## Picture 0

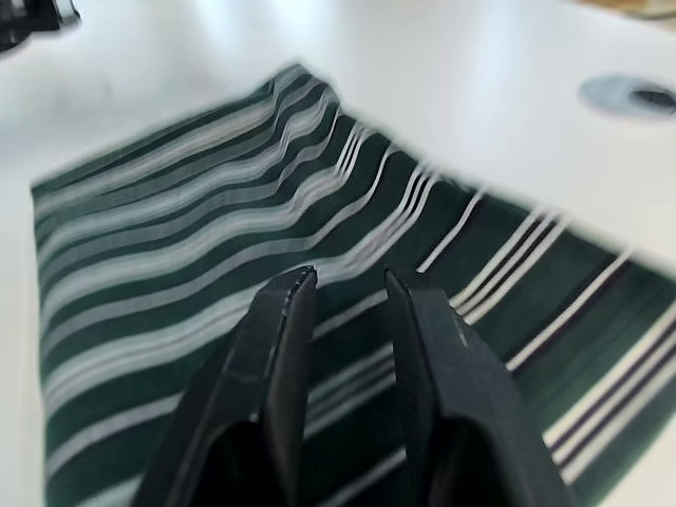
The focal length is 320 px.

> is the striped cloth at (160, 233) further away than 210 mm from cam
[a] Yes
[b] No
[b] No
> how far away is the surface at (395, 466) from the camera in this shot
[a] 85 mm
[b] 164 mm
[a] 85 mm
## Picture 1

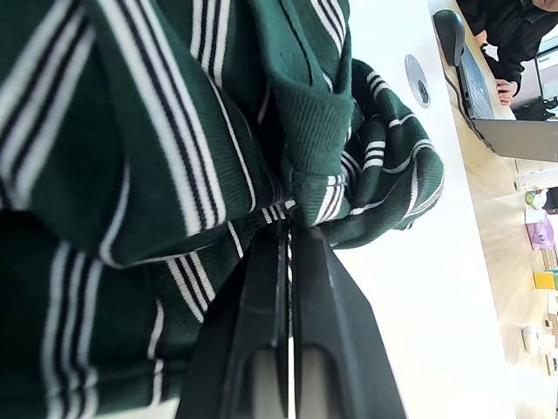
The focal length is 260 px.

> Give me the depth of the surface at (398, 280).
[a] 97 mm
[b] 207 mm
[b] 207 mm
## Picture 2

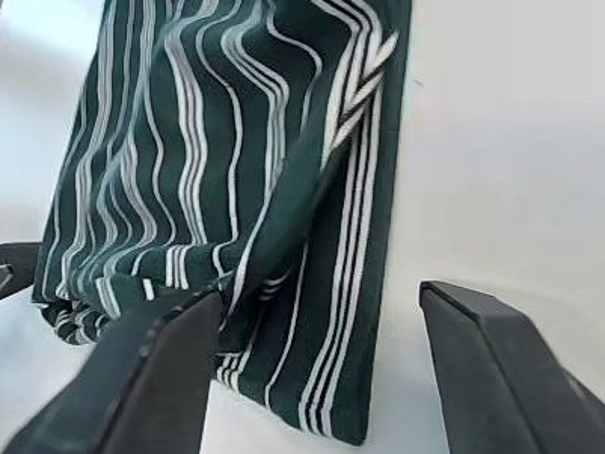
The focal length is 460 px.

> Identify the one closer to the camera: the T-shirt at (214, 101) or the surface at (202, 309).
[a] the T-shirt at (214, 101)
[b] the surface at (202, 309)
[b] the surface at (202, 309)
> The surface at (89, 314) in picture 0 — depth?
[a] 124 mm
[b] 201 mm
[a] 124 mm
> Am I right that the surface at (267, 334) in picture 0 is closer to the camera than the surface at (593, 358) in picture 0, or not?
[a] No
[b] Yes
[b] Yes
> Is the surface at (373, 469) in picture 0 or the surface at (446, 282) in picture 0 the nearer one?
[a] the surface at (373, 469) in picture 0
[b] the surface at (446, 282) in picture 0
[a] the surface at (373, 469) in picture 0
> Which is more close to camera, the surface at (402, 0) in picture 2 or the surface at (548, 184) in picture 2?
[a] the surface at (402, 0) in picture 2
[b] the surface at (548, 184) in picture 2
[b] the surface at (548, 184) in picture 2
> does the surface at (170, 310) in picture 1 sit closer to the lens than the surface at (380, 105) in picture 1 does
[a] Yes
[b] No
[a] Yes
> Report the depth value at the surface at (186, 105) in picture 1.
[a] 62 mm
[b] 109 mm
[a] 62 mm
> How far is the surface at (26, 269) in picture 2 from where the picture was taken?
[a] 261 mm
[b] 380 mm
[a] 261 mm
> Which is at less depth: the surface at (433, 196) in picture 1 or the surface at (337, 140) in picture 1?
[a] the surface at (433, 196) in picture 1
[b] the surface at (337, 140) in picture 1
[b] the surface at (337, 140) in picture 1
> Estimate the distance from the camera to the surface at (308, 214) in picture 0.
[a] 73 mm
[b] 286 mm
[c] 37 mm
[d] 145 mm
[d] 145 mm
